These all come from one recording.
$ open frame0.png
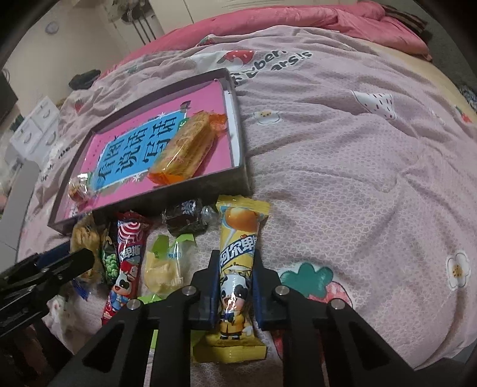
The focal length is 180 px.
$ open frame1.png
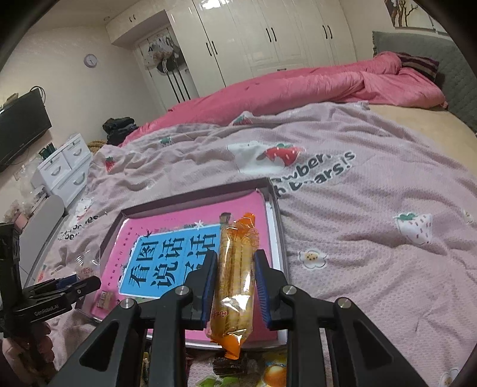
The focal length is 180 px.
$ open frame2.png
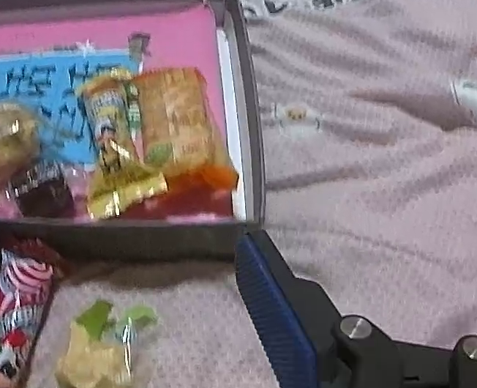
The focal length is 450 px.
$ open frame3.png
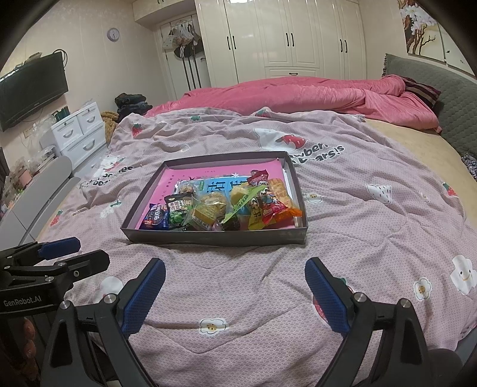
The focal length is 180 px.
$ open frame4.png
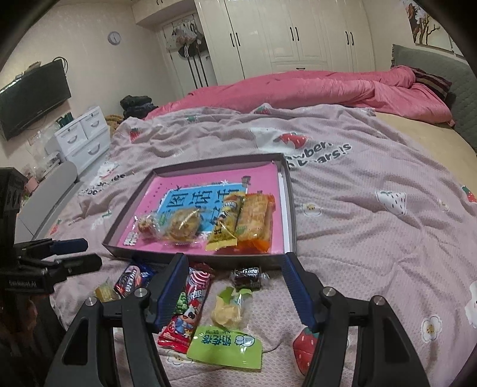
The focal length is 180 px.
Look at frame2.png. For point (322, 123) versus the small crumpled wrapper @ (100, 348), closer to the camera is the small crumpled wrapper @ (100, 348).
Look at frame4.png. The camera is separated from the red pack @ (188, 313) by 16.7 cm.
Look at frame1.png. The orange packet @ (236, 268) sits 11.0 cm from the camera.
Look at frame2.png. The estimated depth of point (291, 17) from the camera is 33.9 cm.
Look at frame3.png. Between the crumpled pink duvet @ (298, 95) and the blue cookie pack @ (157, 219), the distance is 76.5 cm.
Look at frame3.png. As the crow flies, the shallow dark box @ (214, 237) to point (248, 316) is 11.6 cm.
